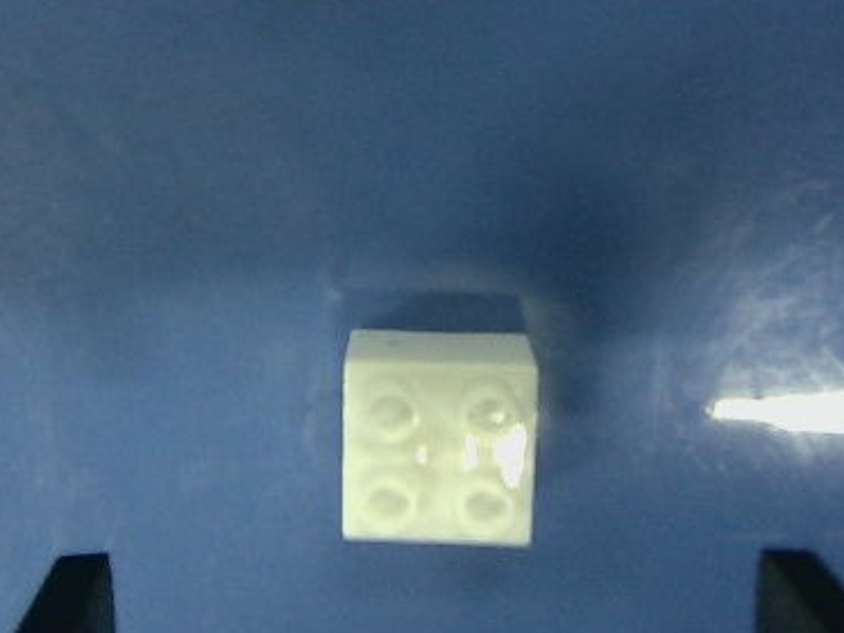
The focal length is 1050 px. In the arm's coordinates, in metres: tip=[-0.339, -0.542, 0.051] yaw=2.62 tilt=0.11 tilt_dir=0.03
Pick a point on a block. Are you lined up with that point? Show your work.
Block: pixel (439, 409)
Going straight down, the gripper lands at: (441, 479)
Offset right in the image ~ 0.000 m
Offset up in the image ~ 0.013 m
Image right, in the arm's axes = (cos(yaw), sin(yaw)) = (cos(2.62), sin(2.62)) = (-0.867, 0.498)
Image up, in the arm's axes = (-sin(yaw), cos(yaw)) = (-0.498, -0.867)
Move = offset right * image right + offset up * image up = 0.000 * (-0.867, 0.498) + 0.013 * (-0.498, -0.867) = (-0.006, -0.011) m
Goal = tip + move = (-0.339, -0.542) + (-0.006, -0.011) = (-0.345, -0.553) m
Length of the move = sqrt((-0.006)**2 + (-0.011)**2) = 0.013 m
Lined up (within 0.02 m)? 0.013 < 0.02, so yes
